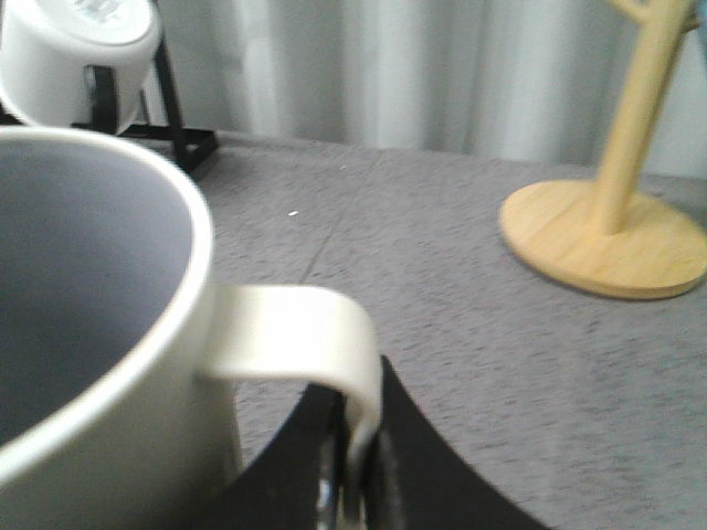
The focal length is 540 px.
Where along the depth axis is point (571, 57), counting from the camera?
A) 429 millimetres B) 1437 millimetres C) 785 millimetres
A
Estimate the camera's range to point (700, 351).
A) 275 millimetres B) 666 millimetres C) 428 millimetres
A
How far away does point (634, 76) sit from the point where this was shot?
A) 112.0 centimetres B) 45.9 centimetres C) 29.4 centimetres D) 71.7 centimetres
C
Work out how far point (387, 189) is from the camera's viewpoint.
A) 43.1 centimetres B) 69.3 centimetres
A
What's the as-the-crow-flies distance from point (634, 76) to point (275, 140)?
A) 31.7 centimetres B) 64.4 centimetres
A
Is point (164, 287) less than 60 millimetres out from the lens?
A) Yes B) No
B
